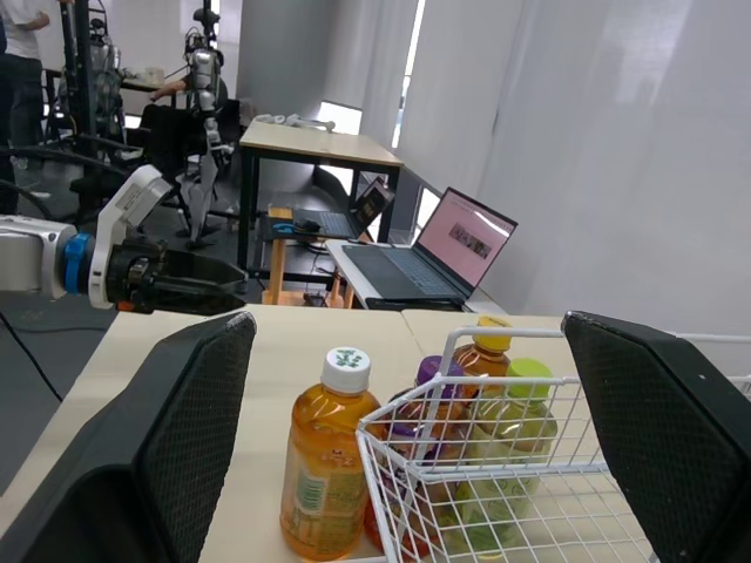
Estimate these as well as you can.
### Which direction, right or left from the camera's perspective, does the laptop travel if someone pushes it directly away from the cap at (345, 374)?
right

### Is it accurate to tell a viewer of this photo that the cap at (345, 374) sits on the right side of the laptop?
no

